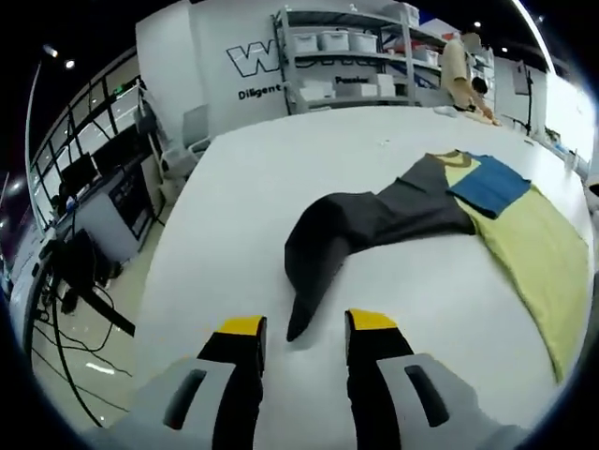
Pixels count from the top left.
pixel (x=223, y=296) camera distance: 6.5 inches
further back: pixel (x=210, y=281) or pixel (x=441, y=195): pixel (x=441, y=195)
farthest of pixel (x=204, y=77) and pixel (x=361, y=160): pixel (x=204, y=77)
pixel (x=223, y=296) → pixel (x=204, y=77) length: 99.8 inches
